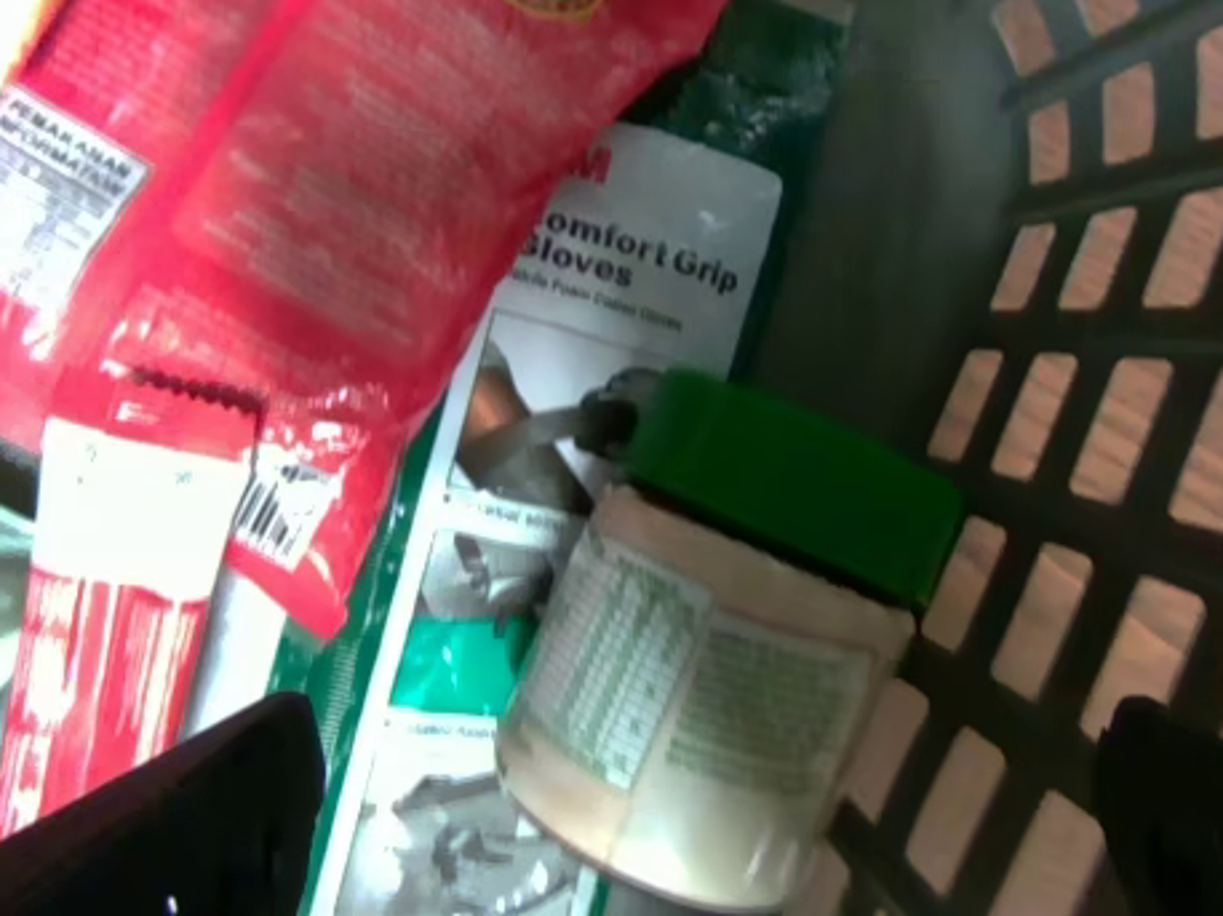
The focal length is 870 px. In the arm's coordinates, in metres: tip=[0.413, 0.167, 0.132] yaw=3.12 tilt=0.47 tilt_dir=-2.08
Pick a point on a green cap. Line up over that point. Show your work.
Green cap: at (770, 474)
Going straight down, the gripper lands at: (626, 621)
Offset right in the image ≈ 0.025 m
Offset up in the image ≈ 0.025 m
Image right, in the arm's axes = (cos(yaw), sin(yaw)) = (cos(3.12), sin(3.12)) = (-1.000, 0.022)
Image up, in the arm's axes = (-sin(yaw), cos(yaw)) = (-0.022, -1.000)
Move = offset right · image right + offset up · image up = 0.025 · (-1.000, 0.022) + 0.025 · (-0.022, -1.000) = (-0.026, -0.024) m
Goal = tip + move = (0.413, 0.167) + (-0.026, -0.024) = (0.387, 0.143) m
Distance to move = √((-0.026)² + (-0.024)²) = 0.035 m
Lined up to begin with (within 0.02 m)? 0.035 ≥ 0.02, so no
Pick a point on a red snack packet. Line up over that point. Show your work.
Red snack packet: at (148, 447)
Going straight down, the gripper lands at: (626, 621)
Offset right in the image ≈ -0.080 m
Offset up in the image ≈ 0.028 m
Image right, in the arm's axes = (cos(yaw), sin(yaw)) = (cos(3.12), sin(3.12)) = (-1.000, 0.022)
Image up, in the arm's axes = (-sin(yaw), cos(yaw)) = (-0.022, -1.000)
Move = offset right · image right + offset up · image up = -0.080 · (-1.000, 0.022) + 0.028 · (-0.022, -1.000) = (0.079, -0.030) m
Goal = tip + move = (0.413, 0.167) + (0.079, -0.030) = (0.492, 0.137) m
Distance to move = √(0.079² + (-0.030)²) = 0.085 m
Lined up to begin with (within 0.02 m)? 0.085 ≥ 0.02, so no
